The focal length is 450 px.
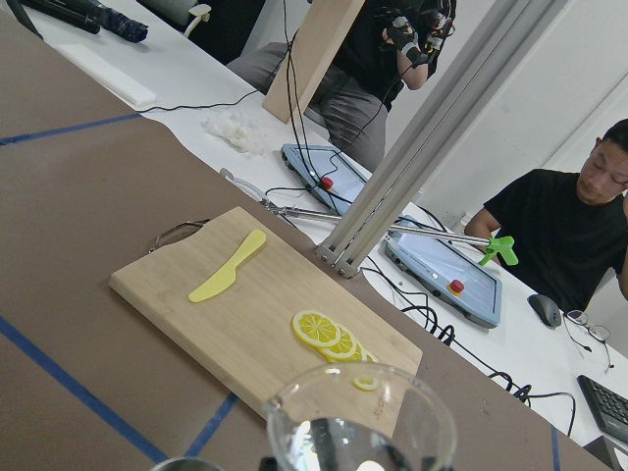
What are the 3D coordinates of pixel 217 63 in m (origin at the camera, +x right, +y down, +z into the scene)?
(-0.300, -0.523, 1.390)

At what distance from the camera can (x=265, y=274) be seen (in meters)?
0.568

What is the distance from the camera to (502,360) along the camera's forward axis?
3.071 feet

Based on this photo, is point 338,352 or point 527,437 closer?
point 338,352

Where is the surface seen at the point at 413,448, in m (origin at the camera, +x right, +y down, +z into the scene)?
(0.041, 0.089, 0.188)

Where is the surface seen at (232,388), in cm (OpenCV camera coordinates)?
(-8.0, 14.9, 43.8)

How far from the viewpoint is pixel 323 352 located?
0.509 meters

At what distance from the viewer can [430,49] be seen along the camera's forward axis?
44.84 inches

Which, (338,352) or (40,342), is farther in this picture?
(338,352)

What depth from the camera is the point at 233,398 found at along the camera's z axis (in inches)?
17.17

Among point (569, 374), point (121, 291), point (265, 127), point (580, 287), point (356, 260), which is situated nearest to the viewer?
point (121, 291)

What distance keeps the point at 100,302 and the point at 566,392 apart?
3.145 feet

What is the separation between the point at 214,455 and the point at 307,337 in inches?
6.51

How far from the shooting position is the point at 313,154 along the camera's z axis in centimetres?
115.7

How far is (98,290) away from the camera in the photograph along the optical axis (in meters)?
0.451

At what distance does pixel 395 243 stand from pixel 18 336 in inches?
30.63

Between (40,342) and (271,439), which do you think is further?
(40,342)

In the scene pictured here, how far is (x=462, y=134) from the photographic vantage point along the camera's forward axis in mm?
544

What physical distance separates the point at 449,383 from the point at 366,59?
1.225 m

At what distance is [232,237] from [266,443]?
0.260 m

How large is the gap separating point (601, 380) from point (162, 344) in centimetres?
109.4

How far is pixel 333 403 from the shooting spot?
20.6 centimetres

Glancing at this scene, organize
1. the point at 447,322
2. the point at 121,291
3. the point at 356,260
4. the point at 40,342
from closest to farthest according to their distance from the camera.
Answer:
the point at 40,342 → the point at 121,291 → the point at 356,260 → the point at 447,322
